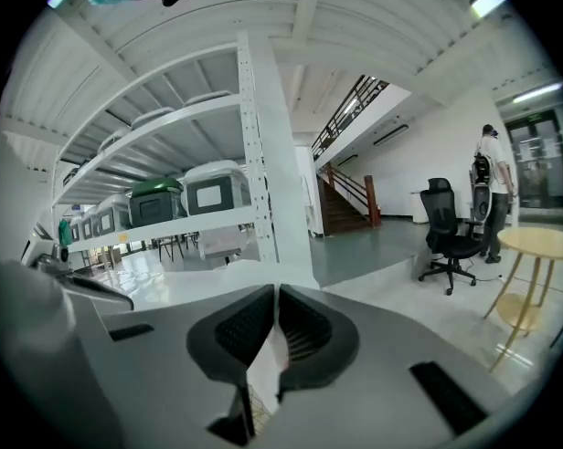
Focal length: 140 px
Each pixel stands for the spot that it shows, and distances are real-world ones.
The point at <378, 267> lies at a distance from the point at <283, 171> of about 51.9 inches.
Comparing the point at <170, 218> and the point at <283, 171>, the smaller distance from the camera belongs to the point at <170, 218>.
The depth of the point at <378, 267> is 48.2 inches.
